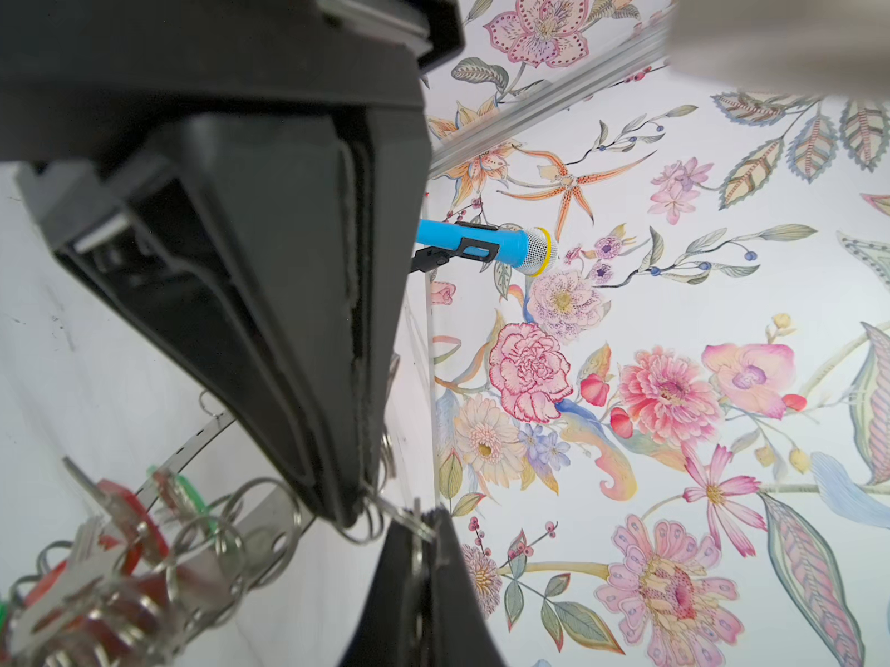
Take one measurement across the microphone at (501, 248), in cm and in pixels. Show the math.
True size ≈ 14.3 cm
Opposite edges: (427, 245), (556, 251)
Size in the image = √((556 - 427)² + (251 - 245)²) = 129 px
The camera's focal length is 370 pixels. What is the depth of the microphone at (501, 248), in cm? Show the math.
Depth = focal length · true size / size in the image = 370 · 14.3 / 129 = 41.0 cm
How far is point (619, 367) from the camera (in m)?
0.540
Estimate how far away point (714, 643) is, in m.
0.417
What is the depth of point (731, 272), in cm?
49.3
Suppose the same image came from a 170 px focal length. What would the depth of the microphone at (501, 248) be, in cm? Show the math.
Depth = focal length · true size / size in the image = 170 · 14.3 / 129 = 18.8 cm
